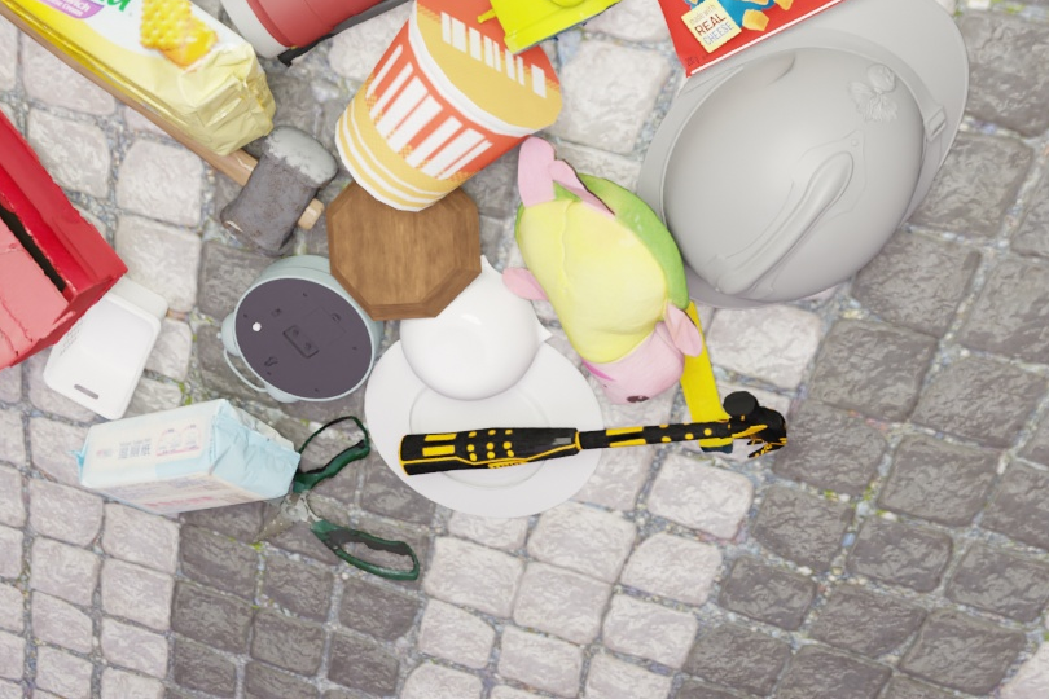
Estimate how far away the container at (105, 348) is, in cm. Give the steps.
Edge pixels: (140, 285), (76, 402)
Real span across the view ≈ 11.9 cm
Span in pixels = √((140 − 76)² + (402 − 285)²) = 133 px
Focal length ≈ 1190 px
Depth = focal length × real span ÷ span in pixels = 1190 × 11.9 ÷ 133 = 106.5 cm
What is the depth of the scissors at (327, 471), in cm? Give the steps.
Edge pixels: (351, 415), (352, 566)
Real span across the view ≈ 14.0 cm
Span in pixels = √((352 − 351)² + (566 − 415)²) = 151 px
Depth = focal length × real span ÷ span in pixels = 1190 × 14.0 ÷ 151 = 110.3 cm
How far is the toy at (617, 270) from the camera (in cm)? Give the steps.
Edge pixels: (519, 149), (705, 354)
Real span across the view ≈ 20.0 cm
Span in pixels = √((705 − 519)² + (354 − 149)²) = 277 px
Depth = focal length × real span ÷ span in pixels = 1190 × 20.0 ÷ 277 = 85.9 cm
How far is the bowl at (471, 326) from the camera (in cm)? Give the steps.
Edge pixels: (423, 384), (529, 301)
Real span across the view ≈ 10.7 cm
Span in pixels = √((529 − 423)² + (384 − 301)²) = 135 px
Depth = focal length × real span ÷ span in pixels = 1190 × 10.7 ÷ 135 = 94.3 cm
